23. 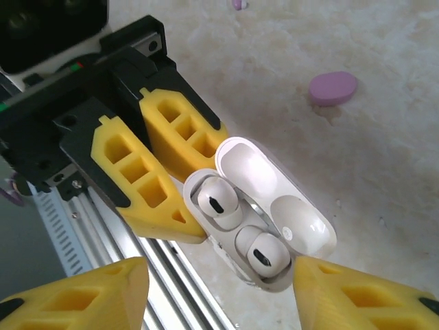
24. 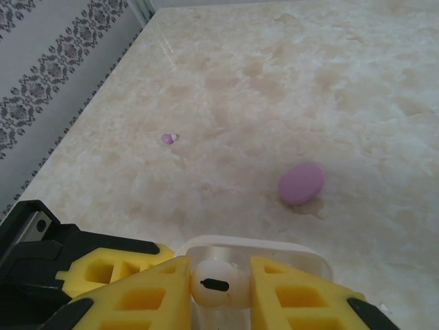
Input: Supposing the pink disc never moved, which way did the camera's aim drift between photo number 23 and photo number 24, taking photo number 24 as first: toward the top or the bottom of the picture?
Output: the bottom
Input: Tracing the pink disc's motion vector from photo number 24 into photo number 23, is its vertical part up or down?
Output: up
